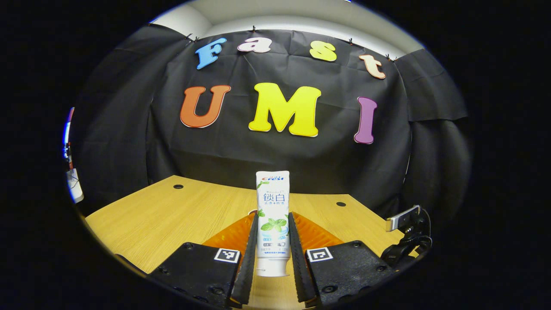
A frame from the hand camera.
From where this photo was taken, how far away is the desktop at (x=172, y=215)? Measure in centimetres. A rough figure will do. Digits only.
32
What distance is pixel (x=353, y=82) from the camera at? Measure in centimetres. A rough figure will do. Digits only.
60
